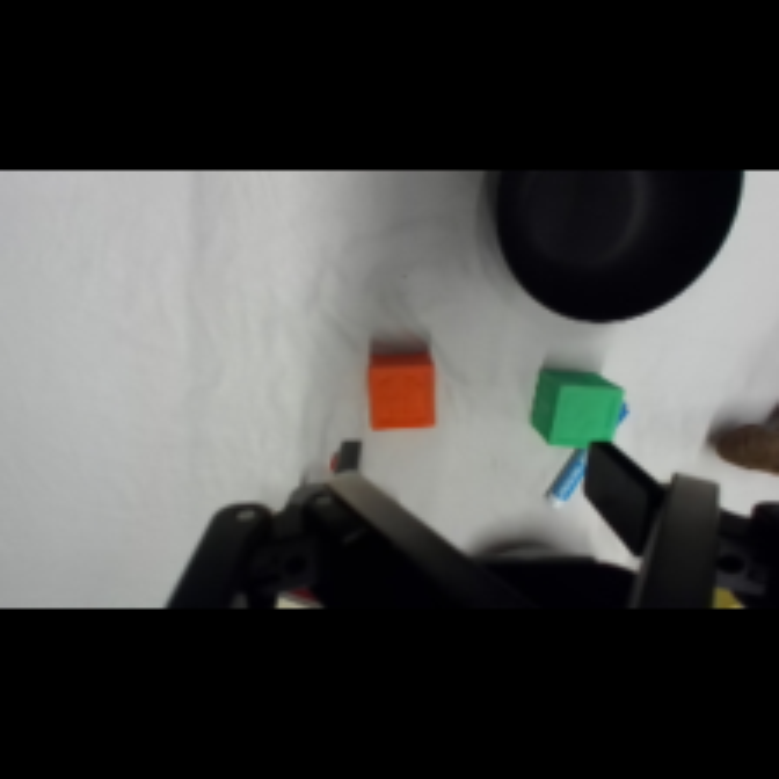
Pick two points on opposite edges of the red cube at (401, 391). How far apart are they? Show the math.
Physical span ≈ 5.3 cm
Edges: (370, 391), (432, 391)
Span in the image = 432 - 370 = 62 px
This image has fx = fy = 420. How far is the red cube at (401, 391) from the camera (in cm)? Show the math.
Depth = focal length · physical span / span in the image = 420 · 5.3 / 62 = 35.9 cm
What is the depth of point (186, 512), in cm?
44.3
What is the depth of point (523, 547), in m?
0.46
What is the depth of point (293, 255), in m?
0.37
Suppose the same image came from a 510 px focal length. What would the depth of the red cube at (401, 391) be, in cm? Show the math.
Depth = focal length · physical span / span in the image = 510 · 5.3 / 62 = 43.6 cm
